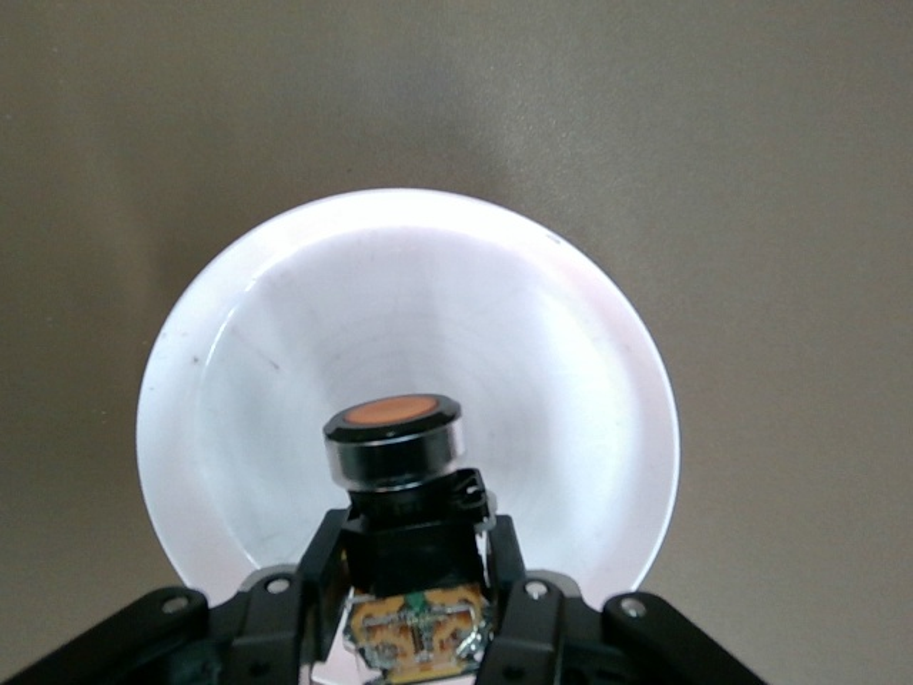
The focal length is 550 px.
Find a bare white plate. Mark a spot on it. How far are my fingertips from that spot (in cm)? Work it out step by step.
Where the fingertips would meet: at (423, 545), depth: about 16.4 cm
Bare white plate: at (373, 293), depth: about 18.9 cm
Ahead = object depth - fingertip depth = 18.9 - 16.4 = 2.5 cm
Right of the fingertips: about -1.9 cm
Down from the fingertips: about -7.7 cm
Straight-line distance = sqrt(ahead^2 + right^2 + down^2) = sqrt(2.5^2 + (-1.9)^2 + (-7.7)^2) = 8.3 cm
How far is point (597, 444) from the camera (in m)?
0.199
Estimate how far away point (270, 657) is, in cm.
9.0
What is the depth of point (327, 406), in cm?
19.9
